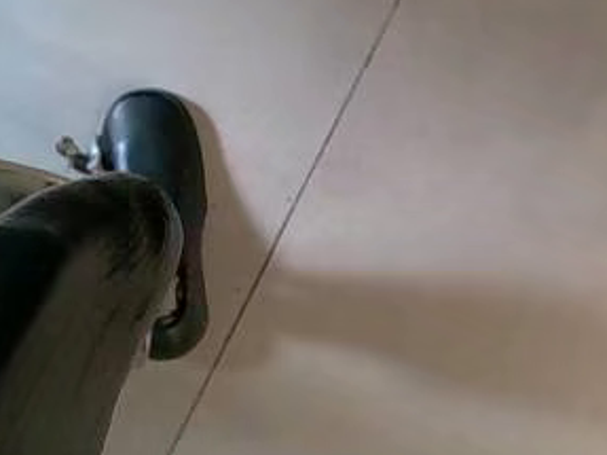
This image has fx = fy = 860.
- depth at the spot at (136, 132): 58.5 centimeters
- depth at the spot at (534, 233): 64.0 centimeters
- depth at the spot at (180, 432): 67.3 centimeters
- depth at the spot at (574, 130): 61.8 centimeters
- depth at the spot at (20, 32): 58.8 centimeters
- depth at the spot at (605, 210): 63.6 centimeters
